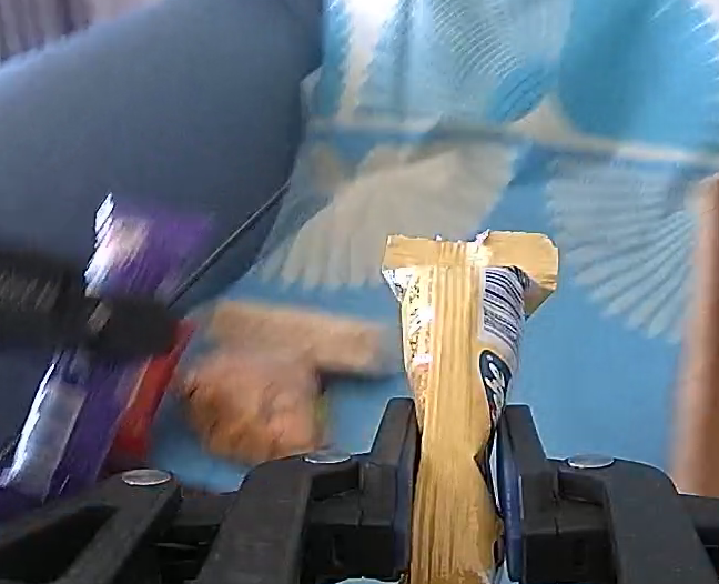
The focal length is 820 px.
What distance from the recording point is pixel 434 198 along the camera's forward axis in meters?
0.564

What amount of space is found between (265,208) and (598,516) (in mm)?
538

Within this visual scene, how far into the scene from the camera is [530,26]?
56.0 cm

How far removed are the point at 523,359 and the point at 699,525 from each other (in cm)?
39.7

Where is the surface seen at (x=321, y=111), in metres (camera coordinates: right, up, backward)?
(-0.031, 0.139, -0.636)

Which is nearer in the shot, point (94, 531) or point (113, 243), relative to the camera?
point (94, 531)

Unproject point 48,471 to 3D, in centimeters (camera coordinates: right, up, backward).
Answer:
(-8.9, -5.1, -22.1)

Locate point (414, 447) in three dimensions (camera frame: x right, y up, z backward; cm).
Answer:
(0.7, -2.2, -11.5)

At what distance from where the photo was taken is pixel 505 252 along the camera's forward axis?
0.151m

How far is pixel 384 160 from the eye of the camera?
59.8 centimetres

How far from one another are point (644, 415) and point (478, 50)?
28.6cm

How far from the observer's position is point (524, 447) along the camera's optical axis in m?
0.108

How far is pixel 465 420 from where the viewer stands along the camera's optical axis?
0.391ft

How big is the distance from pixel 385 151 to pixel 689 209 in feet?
0.727

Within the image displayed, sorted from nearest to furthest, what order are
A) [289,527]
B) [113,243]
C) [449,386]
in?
[289,527] → [449,386] → [113,243]

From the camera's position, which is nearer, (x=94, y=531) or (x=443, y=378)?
(x=94, y=531)

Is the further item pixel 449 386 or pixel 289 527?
pixel 449 386

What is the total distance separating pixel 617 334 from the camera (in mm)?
485

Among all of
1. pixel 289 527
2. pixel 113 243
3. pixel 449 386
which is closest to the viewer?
pixel 289 527

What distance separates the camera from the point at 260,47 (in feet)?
1.994

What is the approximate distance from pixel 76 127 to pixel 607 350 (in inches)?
13.22

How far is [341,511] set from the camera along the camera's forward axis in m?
0.095

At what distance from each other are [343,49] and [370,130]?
0.250ft
